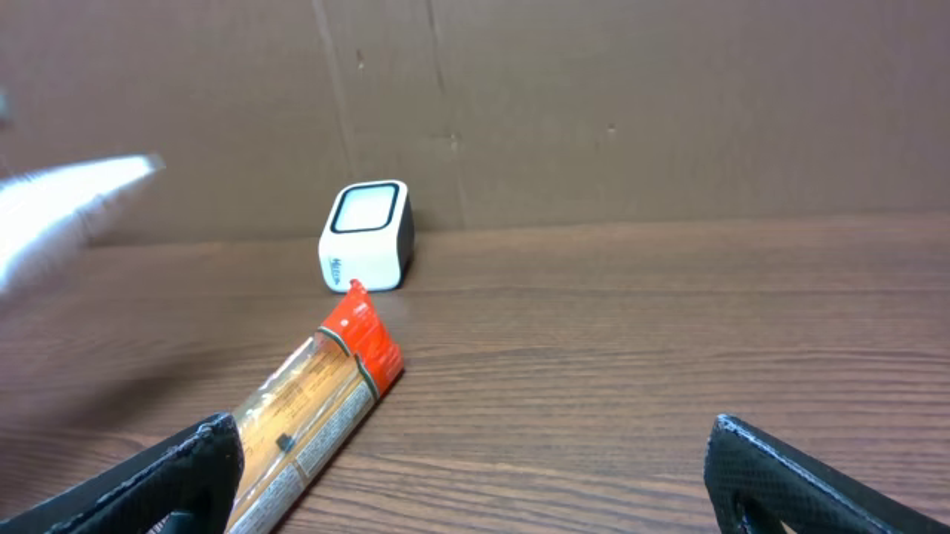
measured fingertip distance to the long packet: 236 millimeters
